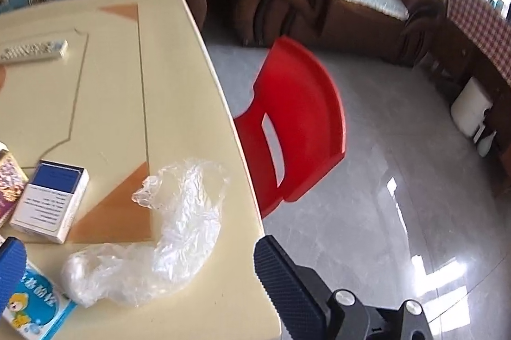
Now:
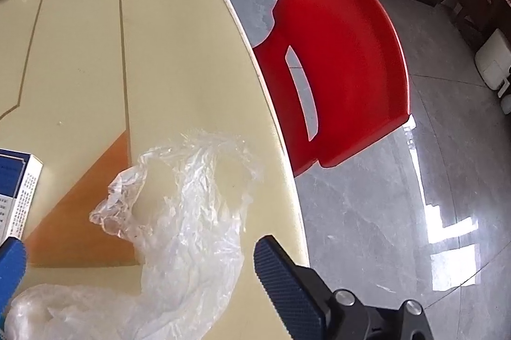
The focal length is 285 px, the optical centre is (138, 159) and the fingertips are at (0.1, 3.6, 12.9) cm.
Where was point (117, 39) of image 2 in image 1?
[140, 102]
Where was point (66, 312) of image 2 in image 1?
[109, 258]
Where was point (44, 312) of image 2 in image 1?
[93, 261]
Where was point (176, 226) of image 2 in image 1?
[179, 206]
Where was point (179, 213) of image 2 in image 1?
[181, 200]
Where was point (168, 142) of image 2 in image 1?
[175, 163]
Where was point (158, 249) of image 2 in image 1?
[168, 217]
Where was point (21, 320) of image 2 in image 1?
[77, 265]
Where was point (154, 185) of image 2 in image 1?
[166, 186]
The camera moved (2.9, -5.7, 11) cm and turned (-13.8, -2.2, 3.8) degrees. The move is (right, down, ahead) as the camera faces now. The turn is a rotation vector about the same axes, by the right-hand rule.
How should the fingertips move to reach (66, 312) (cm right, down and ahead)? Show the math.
In image 1: (109, 258)
Lens distortion: too large to triangulate
Depth by eye ≈ 13.6 cm
Right of the camera ≈ -4.0 cm
Down from the camera ≈ 8.4 cm
From the fingertips = (right, down, depth) - fingertips = (-4.0, 8.4, 13.6) - (0.1, 3.6, 12.9) = (-4.1, 4.8, 0.7) cm
Is that point where the fingertips would close? no
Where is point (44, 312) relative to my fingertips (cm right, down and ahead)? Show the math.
In image 1: (93, 261)
Lens distortion: too large to triangulate
Depth by eye ≈ 14.0 cm
Right of the camera ≈ -5.4 cm
Down from the camera ≈ 8.8 cm
From the fingertips = (right, down, depth) - fingertips = (-5.4, 8.8, 14.0) - (0.1, 3.6, 12.9) = (-5.5, 5.2, 1.1) cm
Is that point where the fingertips would close? no
